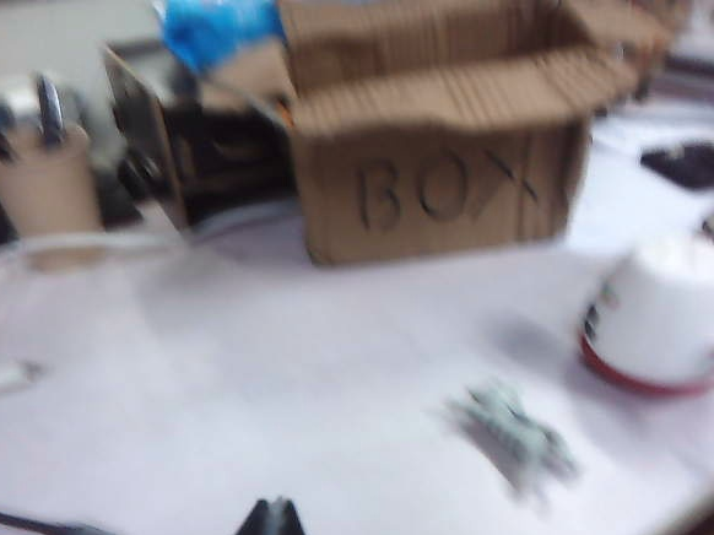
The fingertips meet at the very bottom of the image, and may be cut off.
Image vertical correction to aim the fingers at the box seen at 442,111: Up
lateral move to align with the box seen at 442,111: Right 62 millimeters
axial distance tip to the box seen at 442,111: 226 millimeters
